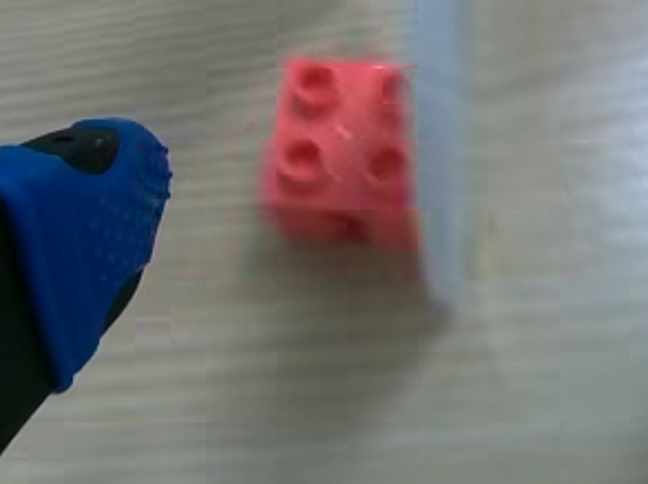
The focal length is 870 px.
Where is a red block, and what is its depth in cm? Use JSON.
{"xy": [337, 153], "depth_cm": 17.0}
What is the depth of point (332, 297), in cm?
18.0
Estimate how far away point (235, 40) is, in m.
0.209
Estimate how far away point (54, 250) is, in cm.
9.2
